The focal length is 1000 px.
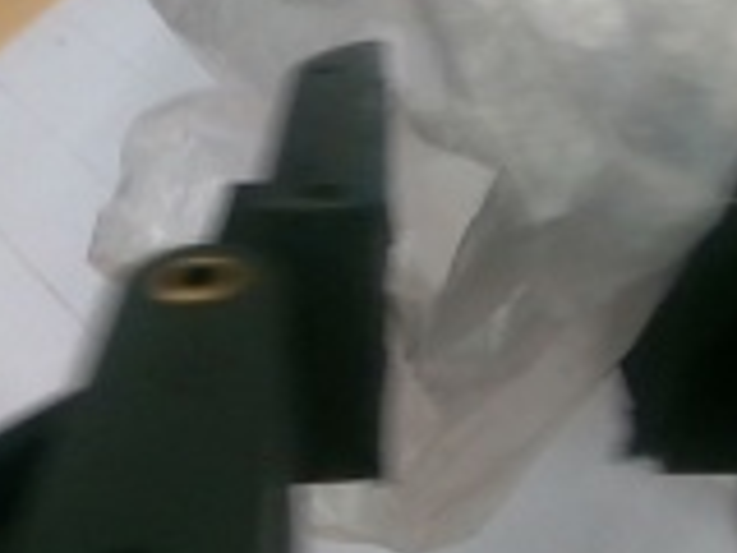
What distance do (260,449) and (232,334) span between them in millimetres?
14

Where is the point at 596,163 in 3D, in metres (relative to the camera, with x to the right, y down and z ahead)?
(0.021, -0.010, 0.090)

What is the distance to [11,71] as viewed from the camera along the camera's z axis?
1.053ft

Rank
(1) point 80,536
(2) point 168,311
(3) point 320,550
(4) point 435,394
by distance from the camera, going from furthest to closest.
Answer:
1. (3) point 320,550
2. (4) point 435,394
3. (2) point 168,311
4. (1) point 80,536

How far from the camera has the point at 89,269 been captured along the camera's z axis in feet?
0.870

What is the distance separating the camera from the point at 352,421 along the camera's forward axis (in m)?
0.092

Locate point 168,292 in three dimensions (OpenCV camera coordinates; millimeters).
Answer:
(-16, 1, 82)

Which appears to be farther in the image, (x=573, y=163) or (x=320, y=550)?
(x=320, y=550)

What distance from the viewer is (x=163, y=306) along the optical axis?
80mm

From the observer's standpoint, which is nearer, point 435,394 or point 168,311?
point 168,311

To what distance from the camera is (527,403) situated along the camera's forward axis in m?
0.103

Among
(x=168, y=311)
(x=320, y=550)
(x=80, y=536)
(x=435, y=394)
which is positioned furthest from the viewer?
(x=320, y=550)

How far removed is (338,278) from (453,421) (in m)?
0.025

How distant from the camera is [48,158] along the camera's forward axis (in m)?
0.293

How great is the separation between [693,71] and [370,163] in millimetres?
32

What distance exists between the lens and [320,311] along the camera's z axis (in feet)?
0.289

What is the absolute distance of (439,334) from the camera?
0.097 m

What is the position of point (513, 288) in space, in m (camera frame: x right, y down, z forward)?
(0.014, 0.001, 0.094)

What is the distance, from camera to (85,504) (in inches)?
2.40

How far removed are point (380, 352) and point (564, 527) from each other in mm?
114

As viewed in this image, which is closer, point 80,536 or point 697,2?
point 80,536

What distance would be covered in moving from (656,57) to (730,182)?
0.014 m
